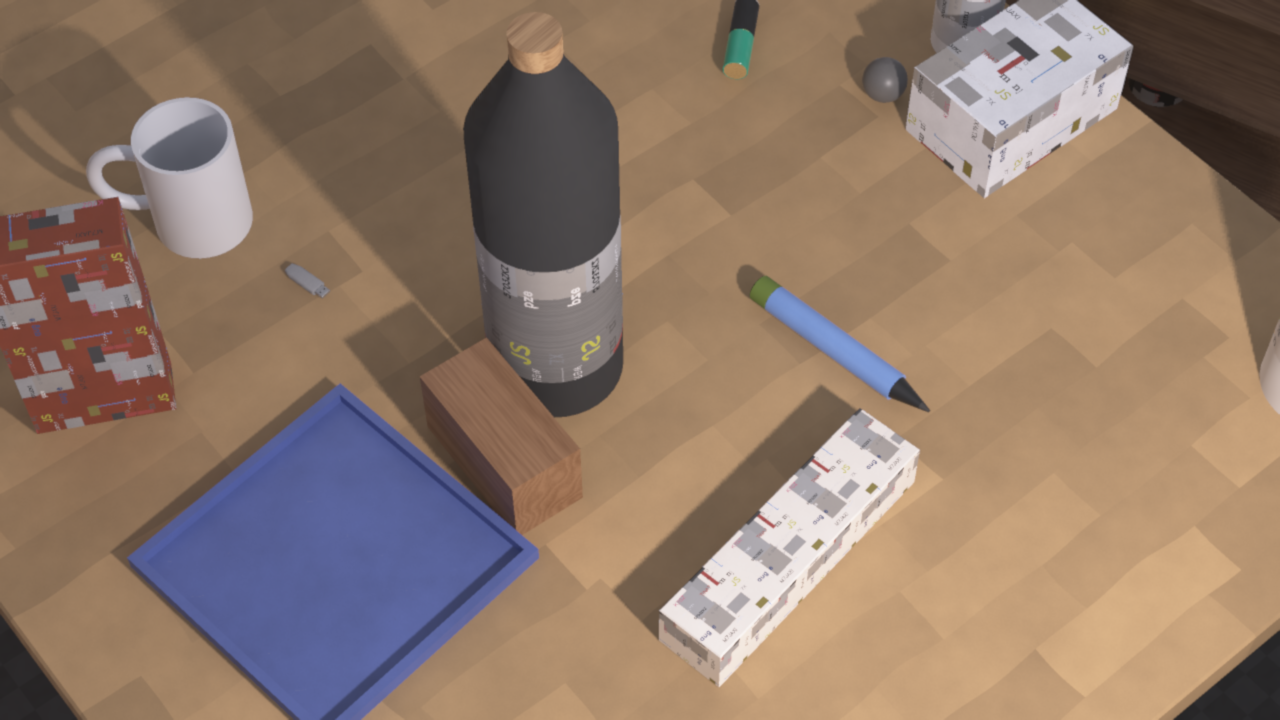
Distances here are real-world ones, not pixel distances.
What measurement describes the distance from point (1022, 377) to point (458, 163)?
0.416 metres

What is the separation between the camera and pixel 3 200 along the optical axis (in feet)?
5.011

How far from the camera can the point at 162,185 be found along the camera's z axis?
4.714 feet

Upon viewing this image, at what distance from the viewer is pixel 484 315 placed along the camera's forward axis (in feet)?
4.530

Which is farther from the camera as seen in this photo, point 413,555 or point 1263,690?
point 1263,690

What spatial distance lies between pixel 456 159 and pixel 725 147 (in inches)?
7.39

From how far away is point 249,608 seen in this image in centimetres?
134.2

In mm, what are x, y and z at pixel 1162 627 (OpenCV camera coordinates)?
(314, 161, 1335)

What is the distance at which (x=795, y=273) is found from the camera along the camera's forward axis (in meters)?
1.487

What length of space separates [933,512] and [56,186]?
2.108 feet

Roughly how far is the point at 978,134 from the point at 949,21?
11.9 centimetres

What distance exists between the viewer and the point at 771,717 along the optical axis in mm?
1303

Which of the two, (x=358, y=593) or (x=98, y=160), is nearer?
(x=358, y=593)

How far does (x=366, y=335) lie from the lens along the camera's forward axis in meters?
1.461

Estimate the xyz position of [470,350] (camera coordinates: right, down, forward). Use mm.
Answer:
(-106, -6, 1383)

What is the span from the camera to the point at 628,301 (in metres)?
1.475

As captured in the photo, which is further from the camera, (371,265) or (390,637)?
(371,265)
